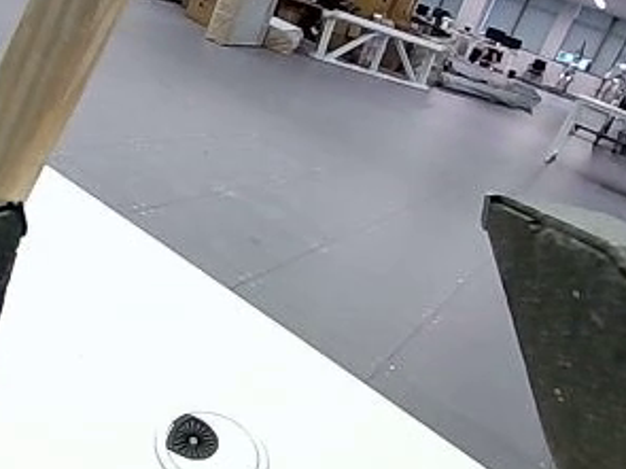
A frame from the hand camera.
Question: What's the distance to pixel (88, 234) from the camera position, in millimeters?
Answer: 475 millimeters

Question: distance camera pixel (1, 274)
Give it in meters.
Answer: 0.090 meters

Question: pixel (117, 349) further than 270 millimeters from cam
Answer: Yes

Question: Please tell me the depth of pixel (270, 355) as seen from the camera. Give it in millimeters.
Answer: 433 millimeters

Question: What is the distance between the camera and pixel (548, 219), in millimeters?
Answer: 88 millimeters

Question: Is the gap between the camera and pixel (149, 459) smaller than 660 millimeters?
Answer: Yes

